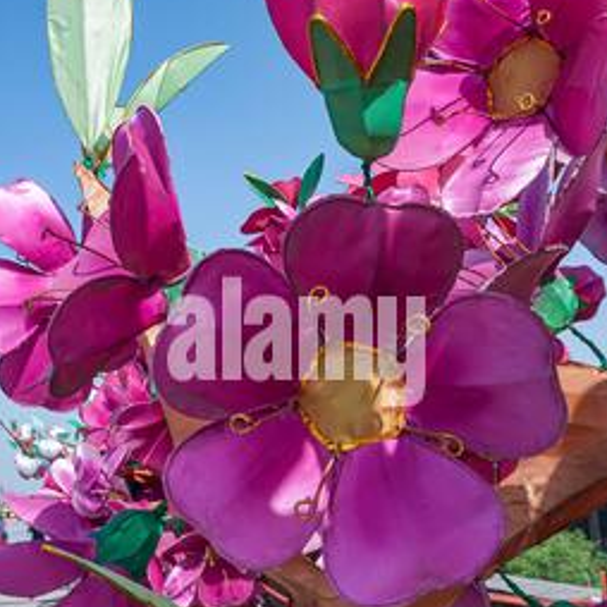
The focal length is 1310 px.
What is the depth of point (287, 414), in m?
3.32
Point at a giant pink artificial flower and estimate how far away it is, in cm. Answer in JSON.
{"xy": [364, 424], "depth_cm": 325.9}
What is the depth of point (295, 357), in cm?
323.3
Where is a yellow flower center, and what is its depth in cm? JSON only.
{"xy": [352, 397], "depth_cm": 324.1}
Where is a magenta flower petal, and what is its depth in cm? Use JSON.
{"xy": [407, 524], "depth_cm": 301.0}
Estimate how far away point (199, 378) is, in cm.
313.2
